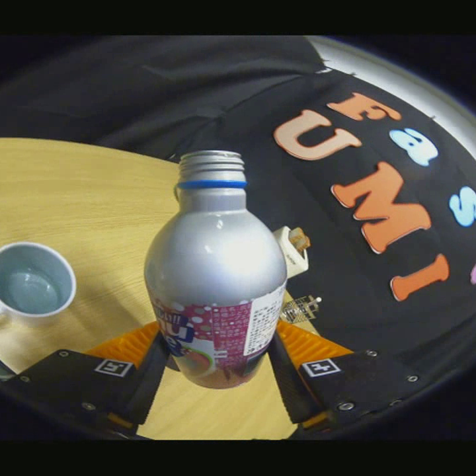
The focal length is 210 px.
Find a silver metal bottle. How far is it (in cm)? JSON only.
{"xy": [214, 264], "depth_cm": 8.0}
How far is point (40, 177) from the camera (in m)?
0.262
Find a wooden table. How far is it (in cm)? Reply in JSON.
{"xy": [76, 198], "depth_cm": 31.8}
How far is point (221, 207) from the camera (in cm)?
8.9
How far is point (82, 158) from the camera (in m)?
0.379
